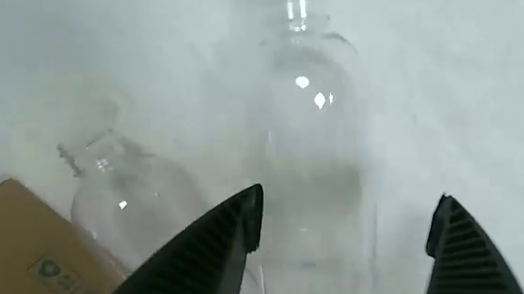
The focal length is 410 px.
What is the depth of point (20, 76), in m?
0.165
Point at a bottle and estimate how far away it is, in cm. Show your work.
Position in the image: (314, 261)
Endpoints: (250, 161), (363, 157)
Size in pixels = sqrt((363 - 250)^2 + (161 - 157)^2) = 113 px
Physical size ≈ 4.5 cm
Depth = focal length * physical size / size in pixels = 410 * 4.5 / 113 = 16.3 cm
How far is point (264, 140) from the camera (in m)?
0.161
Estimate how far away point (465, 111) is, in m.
0.147
